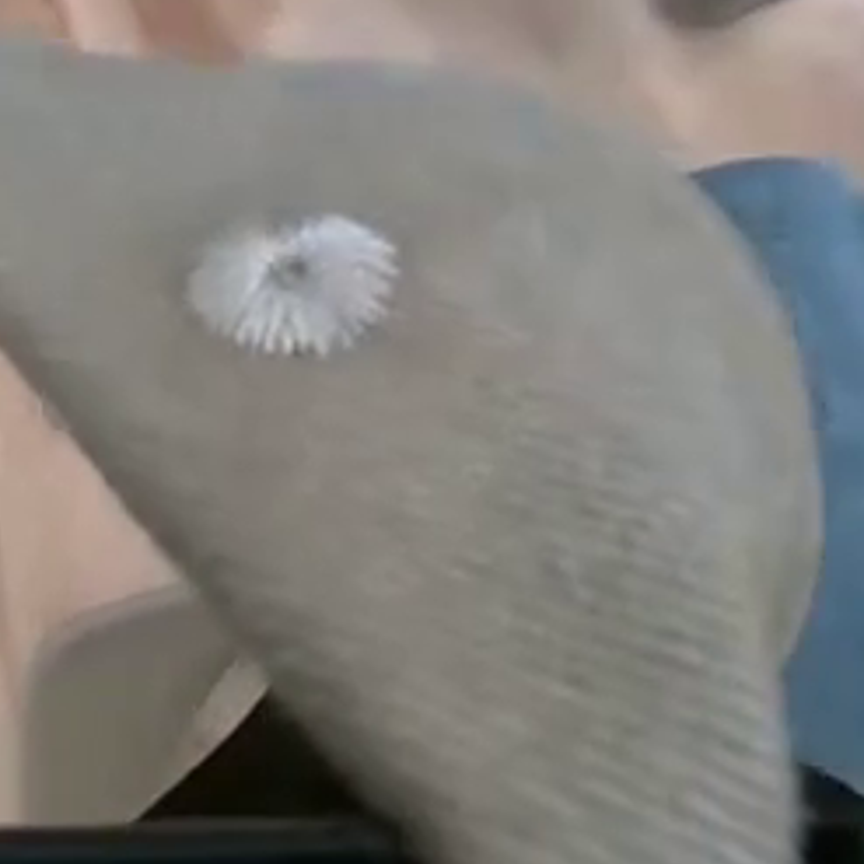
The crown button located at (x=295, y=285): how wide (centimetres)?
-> 1.3 cm.
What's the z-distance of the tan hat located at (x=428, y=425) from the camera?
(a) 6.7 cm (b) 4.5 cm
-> (a) 6.7 cm
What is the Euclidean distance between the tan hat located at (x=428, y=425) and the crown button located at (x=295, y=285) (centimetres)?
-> 1.2 cm.
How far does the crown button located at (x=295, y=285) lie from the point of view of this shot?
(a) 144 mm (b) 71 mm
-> (b) 71 mm
